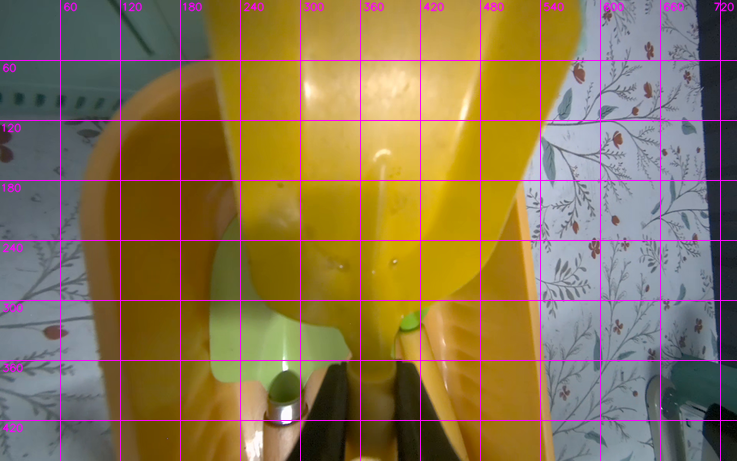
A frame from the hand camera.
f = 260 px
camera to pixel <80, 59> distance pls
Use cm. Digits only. 8.6
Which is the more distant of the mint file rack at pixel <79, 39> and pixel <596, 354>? pixel <596, 354>
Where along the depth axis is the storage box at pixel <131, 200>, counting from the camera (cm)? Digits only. 8.2
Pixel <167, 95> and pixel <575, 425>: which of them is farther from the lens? pixel <575, 425>
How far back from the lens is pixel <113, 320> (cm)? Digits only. 7.2
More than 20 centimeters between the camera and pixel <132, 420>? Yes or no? no
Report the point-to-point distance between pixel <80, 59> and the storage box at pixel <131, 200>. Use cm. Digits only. 4.9
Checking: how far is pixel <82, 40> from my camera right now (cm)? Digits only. 7.9
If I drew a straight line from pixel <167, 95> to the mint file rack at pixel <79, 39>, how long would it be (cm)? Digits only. 3.2
